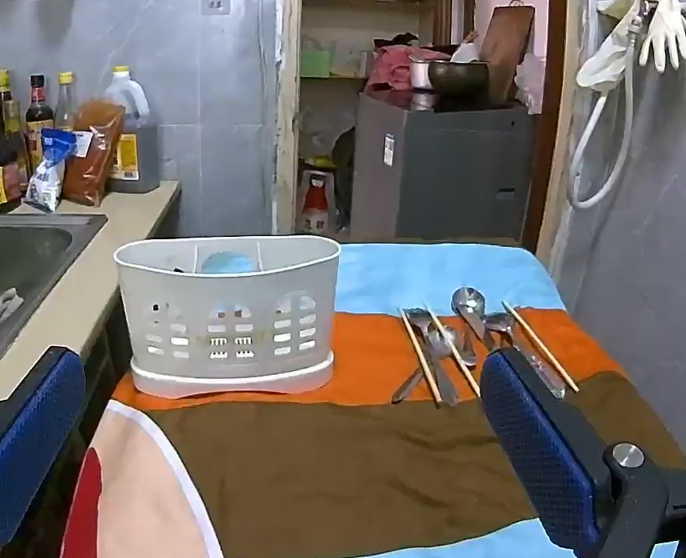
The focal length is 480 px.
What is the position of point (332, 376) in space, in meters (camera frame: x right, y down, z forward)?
(-0.008, 0.094, 0.460)

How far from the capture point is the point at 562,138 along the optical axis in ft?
3.60

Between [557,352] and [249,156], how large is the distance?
0.73 meters

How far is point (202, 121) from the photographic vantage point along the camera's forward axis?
36.40 inches

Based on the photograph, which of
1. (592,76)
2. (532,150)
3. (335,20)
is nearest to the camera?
(592,76)

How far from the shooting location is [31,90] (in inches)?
30.50

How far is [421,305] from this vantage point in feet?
1.92

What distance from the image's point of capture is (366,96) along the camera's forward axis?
5.450 feet

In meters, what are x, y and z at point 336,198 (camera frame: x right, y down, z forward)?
(-0.026, -0.354, 2.092)

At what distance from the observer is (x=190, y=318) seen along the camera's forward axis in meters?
0.37

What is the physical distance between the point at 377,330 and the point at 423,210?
1.01m

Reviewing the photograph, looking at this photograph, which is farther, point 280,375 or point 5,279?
point 5,279

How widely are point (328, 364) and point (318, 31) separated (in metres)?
2.05

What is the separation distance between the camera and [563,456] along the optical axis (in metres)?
0.07

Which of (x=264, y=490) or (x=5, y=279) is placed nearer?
(x=264, y=490)

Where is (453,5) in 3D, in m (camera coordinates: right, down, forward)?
(0.564, -1.259, 1.951)

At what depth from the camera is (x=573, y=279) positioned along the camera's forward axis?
1.25 m

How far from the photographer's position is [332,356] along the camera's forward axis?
0.45 meters

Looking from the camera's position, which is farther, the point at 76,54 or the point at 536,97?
the point at 536,97

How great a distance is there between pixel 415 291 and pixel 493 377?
19.87 inches

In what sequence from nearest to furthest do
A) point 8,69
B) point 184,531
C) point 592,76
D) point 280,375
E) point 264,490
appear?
point 184,531 < point 264,490 < point 280,375 < point 8,69 < point 592,76

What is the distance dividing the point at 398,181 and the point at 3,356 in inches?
48.53

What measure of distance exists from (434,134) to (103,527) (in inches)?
52.52
